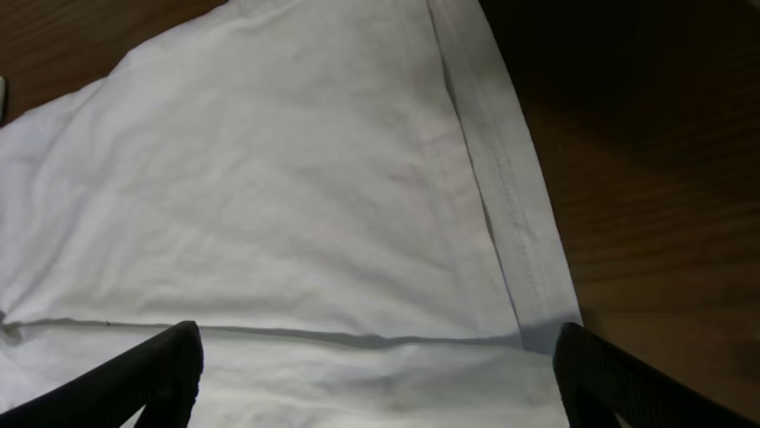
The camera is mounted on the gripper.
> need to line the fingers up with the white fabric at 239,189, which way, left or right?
left
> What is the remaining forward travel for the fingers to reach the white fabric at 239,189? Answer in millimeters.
153
